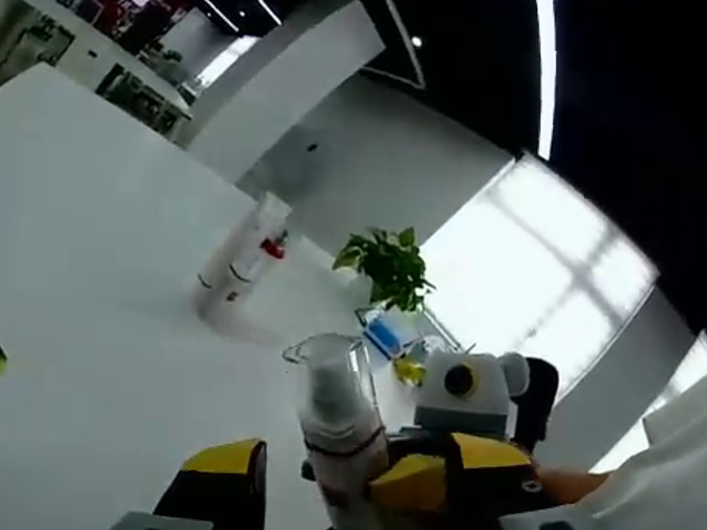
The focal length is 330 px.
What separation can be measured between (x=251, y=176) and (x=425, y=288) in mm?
2954

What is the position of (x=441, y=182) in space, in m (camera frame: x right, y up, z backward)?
(0.821, 0.784, -2.926)

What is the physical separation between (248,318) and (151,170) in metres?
0.449

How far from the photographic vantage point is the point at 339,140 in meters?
3.431

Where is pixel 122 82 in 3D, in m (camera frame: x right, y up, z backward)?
(-2.737, 2.275, -2.711)

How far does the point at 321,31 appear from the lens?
2328 millimetres

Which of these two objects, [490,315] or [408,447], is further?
[490,315]

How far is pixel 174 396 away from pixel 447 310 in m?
2.563

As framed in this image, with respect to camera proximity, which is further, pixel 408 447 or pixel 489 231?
pixel 489 231

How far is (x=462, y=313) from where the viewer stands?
100.94 inches

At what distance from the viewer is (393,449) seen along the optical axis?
183 millimetres

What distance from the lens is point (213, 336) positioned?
15.28 inches

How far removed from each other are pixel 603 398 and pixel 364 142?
3341mm

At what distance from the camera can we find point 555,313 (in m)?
2.275

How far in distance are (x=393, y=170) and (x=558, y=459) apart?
302.0 cm

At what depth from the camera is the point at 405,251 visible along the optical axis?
1.315 meters

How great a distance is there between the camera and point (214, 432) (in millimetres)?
261

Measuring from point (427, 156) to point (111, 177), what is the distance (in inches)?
117.90

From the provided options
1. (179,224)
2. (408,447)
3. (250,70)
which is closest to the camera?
(408,447)

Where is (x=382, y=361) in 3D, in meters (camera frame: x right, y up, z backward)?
(0.091, -0.295, -0.969)

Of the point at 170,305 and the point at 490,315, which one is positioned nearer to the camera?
the point at 170,305

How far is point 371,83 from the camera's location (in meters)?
3.580

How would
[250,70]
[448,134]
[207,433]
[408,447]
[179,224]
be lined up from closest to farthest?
1. [408,447]
2. [207,433]
3. [179,224]
4. [250,70]
5. [448,134]
